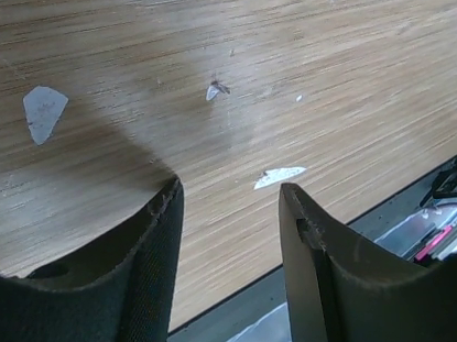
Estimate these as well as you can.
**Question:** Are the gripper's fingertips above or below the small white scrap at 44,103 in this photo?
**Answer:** below

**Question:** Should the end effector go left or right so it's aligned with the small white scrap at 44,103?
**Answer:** left

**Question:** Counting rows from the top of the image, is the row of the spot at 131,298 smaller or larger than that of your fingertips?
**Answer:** larger

